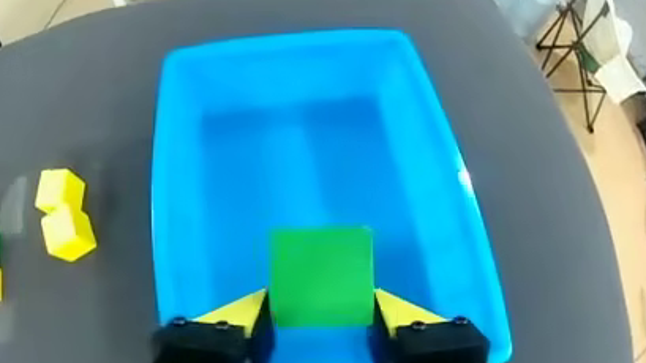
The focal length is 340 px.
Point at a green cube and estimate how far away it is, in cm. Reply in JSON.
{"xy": [319, 276], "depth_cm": 11.2}
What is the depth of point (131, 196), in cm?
22.5
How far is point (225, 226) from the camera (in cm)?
22.1
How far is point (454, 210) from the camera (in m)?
0.187
